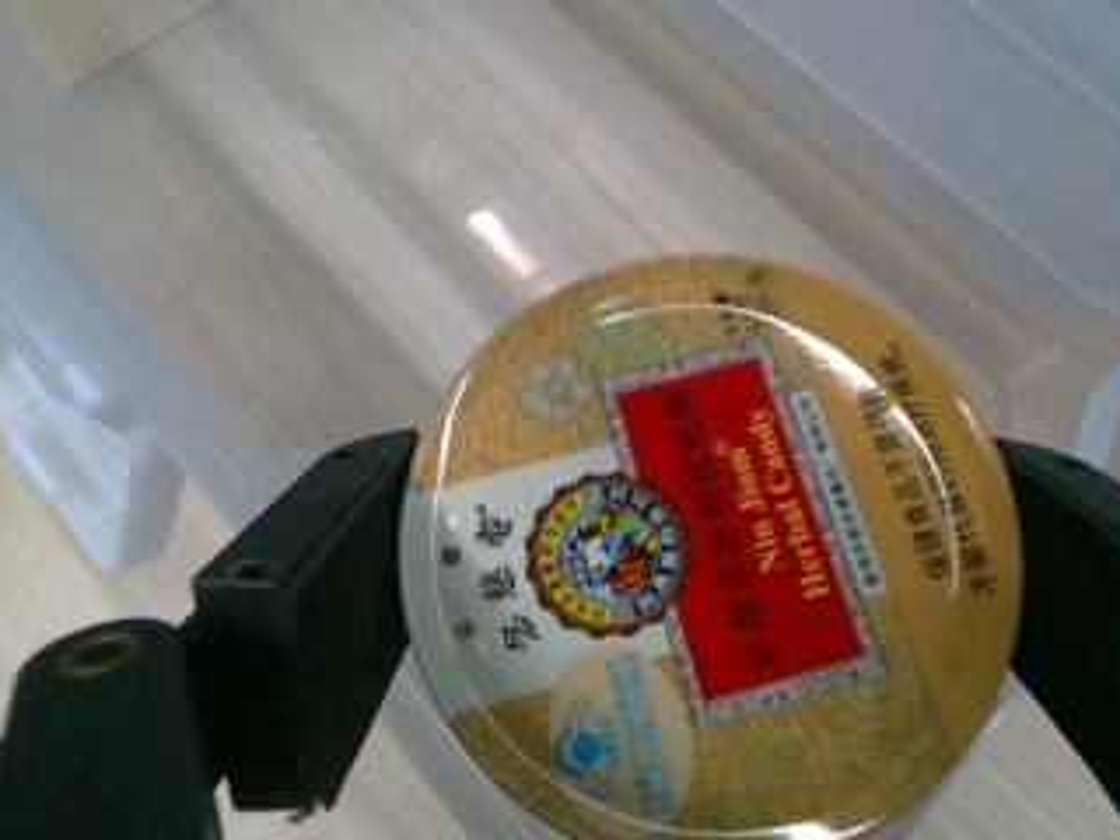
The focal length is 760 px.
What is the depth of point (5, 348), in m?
0.174
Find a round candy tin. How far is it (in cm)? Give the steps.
Location: (715, 551)
Edges: (404, 546), (1016, 546)
Span in the image = 1016 - 404 = 612 px
Actual span ≈ 5.9 cm
Depth = focal length × actual span / span in the image = 760 × 5.9 / 612 = 7.3 cm
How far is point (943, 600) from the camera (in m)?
0.071
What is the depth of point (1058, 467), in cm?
8.2
